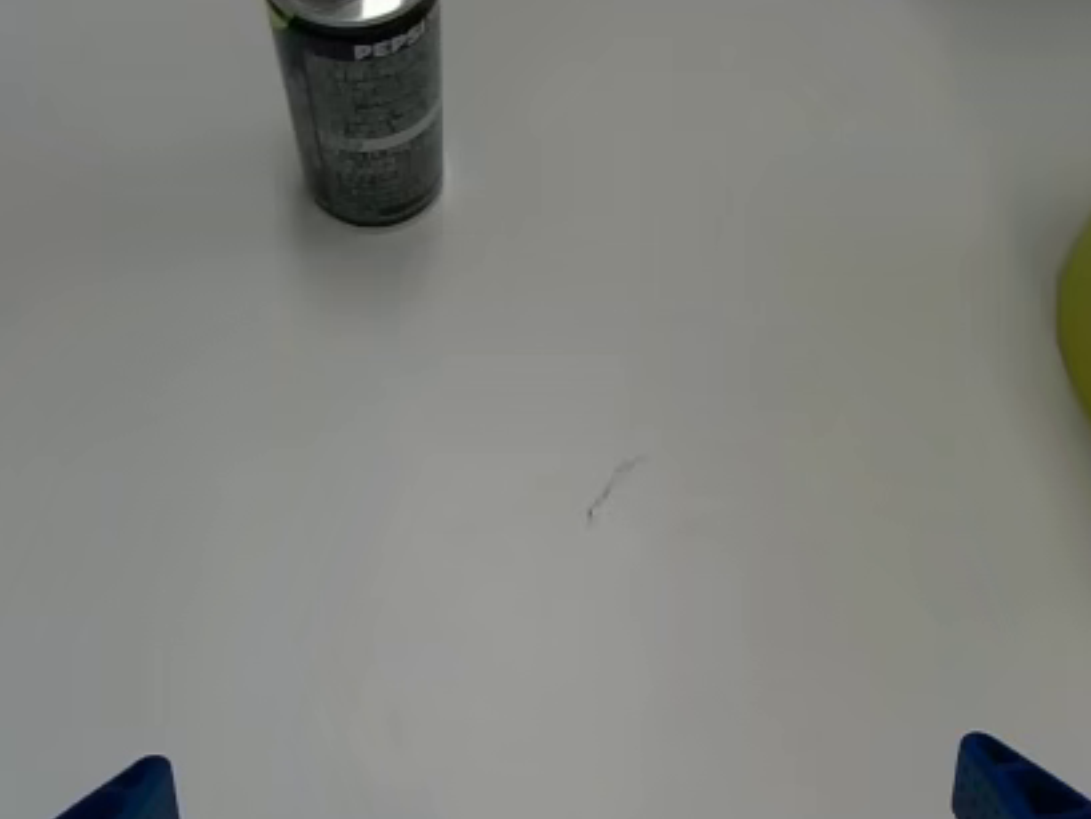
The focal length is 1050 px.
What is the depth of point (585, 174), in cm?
40.4
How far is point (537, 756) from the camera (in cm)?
32.6
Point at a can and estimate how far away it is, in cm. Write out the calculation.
Pixel: (356, 20)
Edge pixels: (284, 74), (438, 39)
Apparent size = √((438 - 284)² + (74 - 39)²) = 158 px
True size ≈ 4.8 cm
Depth = focal length × true size / apparent size = 1050 × 4.8 / 158 = 31.9 cm
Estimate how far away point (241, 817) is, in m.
0.307
